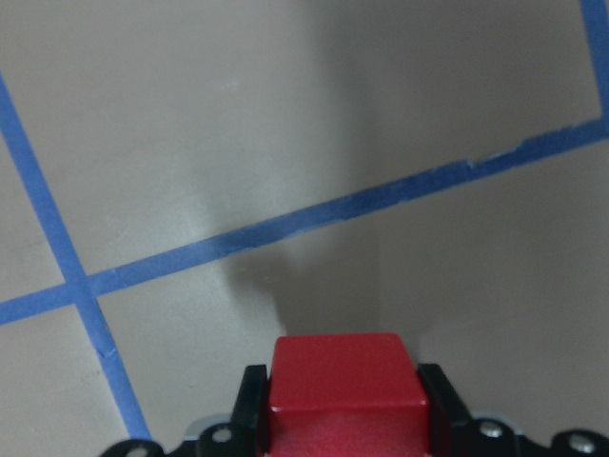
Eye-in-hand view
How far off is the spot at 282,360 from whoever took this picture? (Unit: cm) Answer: Estimated at 15.0 cm.
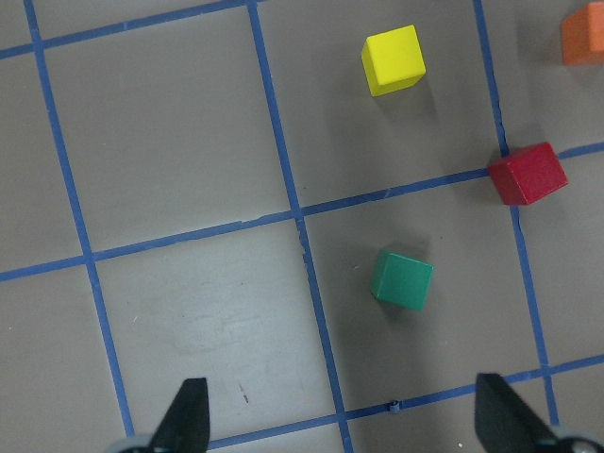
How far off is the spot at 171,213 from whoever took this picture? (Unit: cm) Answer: Estimated at 48.9 cm.
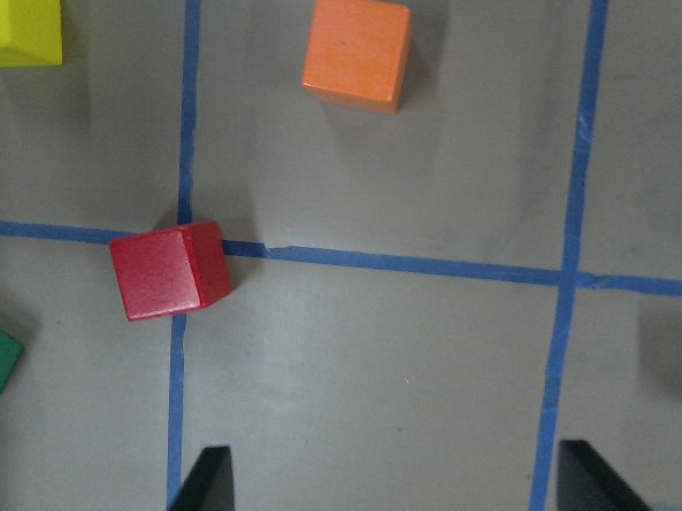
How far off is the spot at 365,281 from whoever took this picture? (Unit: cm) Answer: Estimated at 34.2 cm.
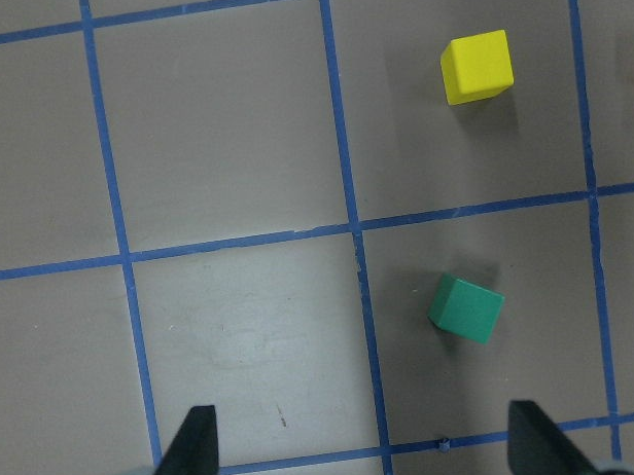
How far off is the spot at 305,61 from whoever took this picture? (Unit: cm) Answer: Estimated at 47.9 cm.
